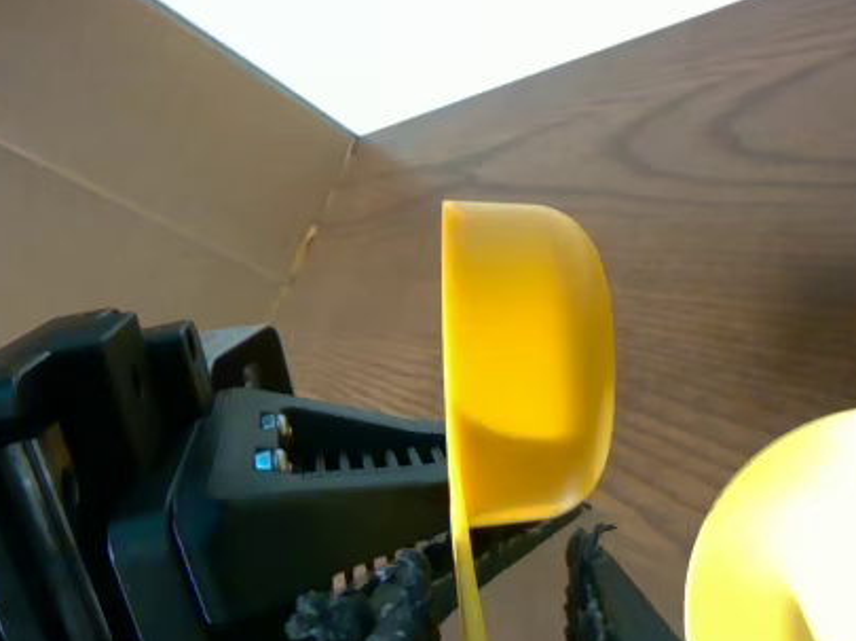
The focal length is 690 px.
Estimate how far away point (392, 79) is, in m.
0.734
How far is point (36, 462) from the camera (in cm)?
9.9
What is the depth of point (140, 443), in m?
0.117
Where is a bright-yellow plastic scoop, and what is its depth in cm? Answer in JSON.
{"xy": [527, 288], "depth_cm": 10.7}
